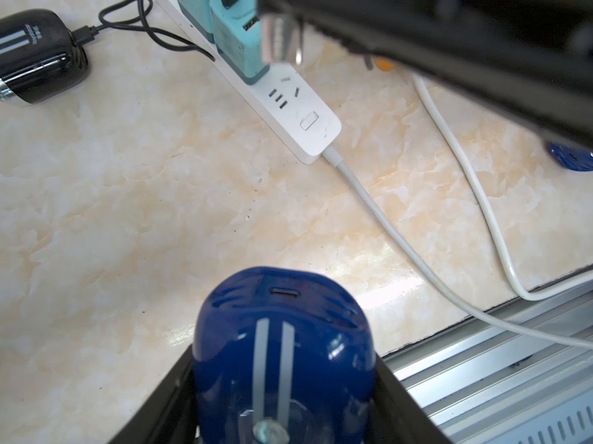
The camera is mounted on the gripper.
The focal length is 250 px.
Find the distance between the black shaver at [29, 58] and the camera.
about 17.1 centimetres
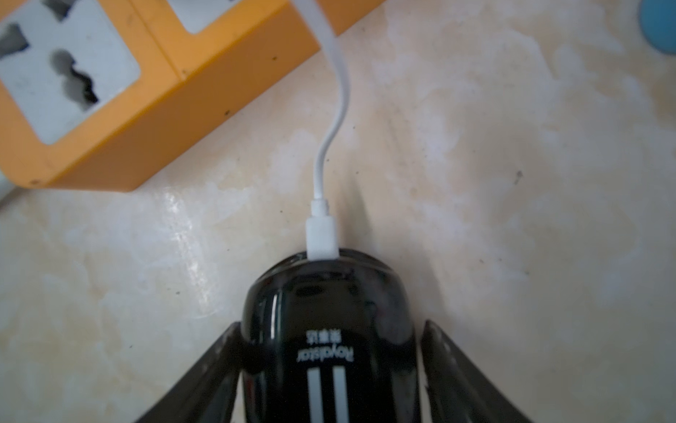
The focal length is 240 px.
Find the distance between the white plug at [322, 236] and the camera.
about 8.3 centimetres
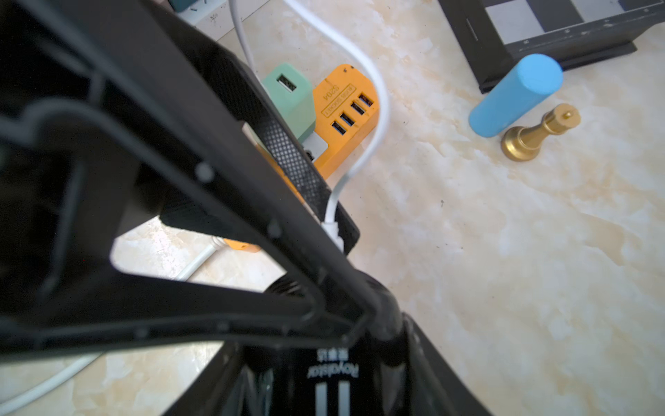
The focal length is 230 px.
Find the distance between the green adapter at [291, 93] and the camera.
about 12.0 centimetres
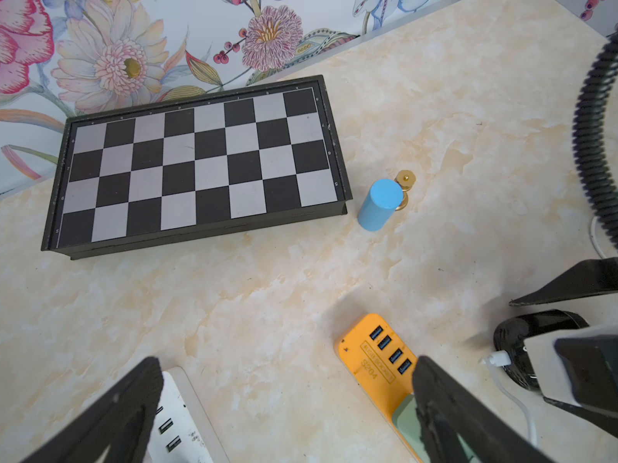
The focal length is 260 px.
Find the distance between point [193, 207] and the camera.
about 25.6 centimetres
